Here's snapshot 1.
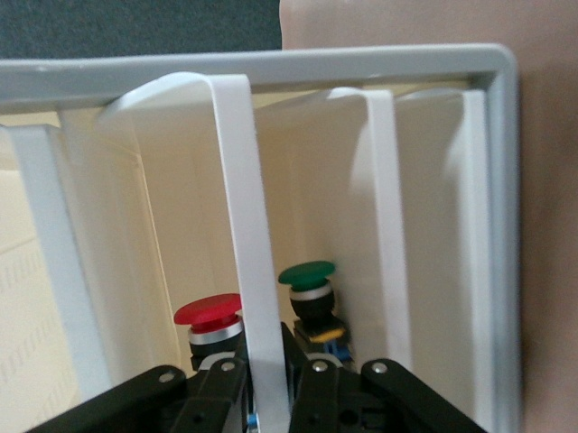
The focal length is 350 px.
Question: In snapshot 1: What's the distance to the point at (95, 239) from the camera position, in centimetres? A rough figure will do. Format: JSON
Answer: {"result_cm": 15}

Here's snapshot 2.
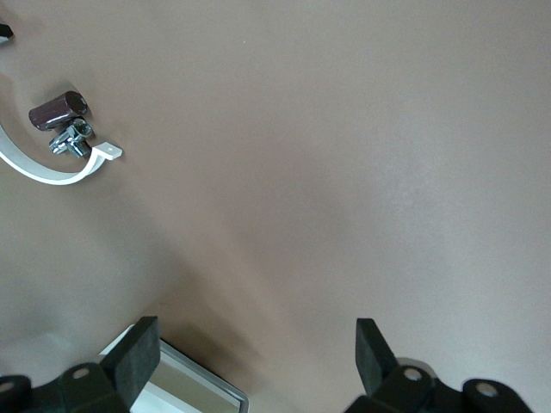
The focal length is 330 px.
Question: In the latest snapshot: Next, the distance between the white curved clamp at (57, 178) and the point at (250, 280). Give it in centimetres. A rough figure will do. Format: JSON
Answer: {"result_cm": 30}

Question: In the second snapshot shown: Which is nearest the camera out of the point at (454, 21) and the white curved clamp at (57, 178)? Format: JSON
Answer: {"result": "point at (454, 21)"}

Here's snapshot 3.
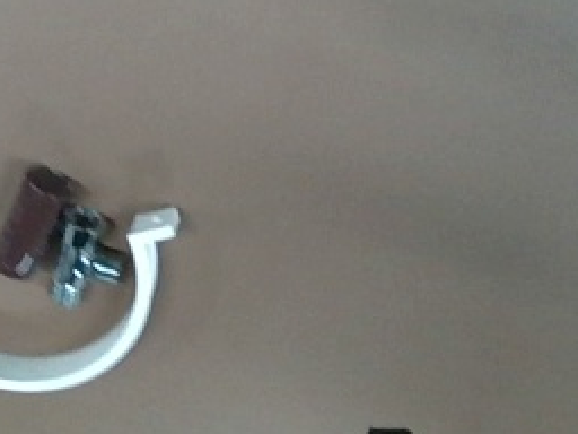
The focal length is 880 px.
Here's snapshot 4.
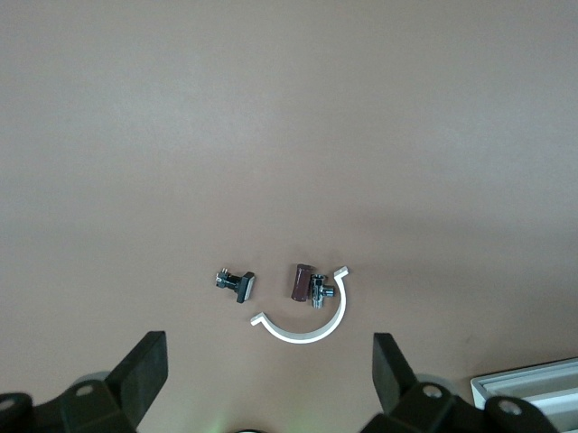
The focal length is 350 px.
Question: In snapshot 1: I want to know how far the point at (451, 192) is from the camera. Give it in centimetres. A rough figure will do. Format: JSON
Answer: {"result_cm": 20}

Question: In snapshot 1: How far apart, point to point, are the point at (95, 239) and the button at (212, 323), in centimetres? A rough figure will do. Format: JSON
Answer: {"result_cm": 7}

